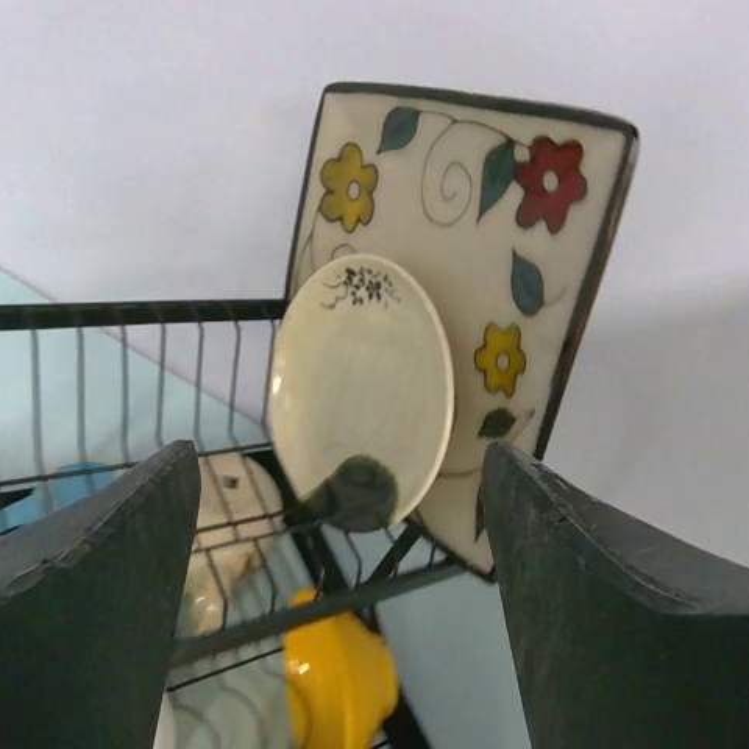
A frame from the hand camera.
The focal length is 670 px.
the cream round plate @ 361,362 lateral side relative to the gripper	Right
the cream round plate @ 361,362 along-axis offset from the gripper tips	166 millimetres
